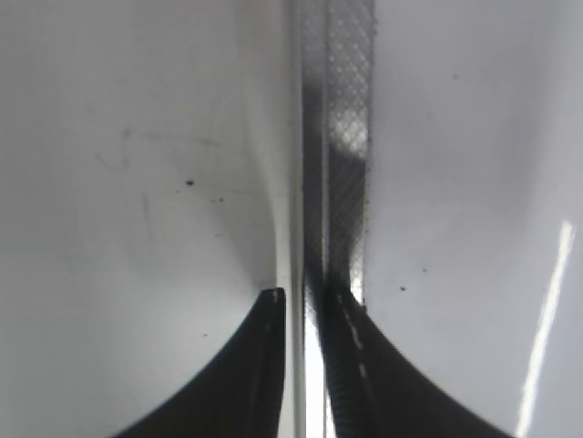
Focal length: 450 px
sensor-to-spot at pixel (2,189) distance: 0.107m
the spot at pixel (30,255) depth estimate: 0.113m
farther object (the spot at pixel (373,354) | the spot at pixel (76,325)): the spot at pixel (76,325)
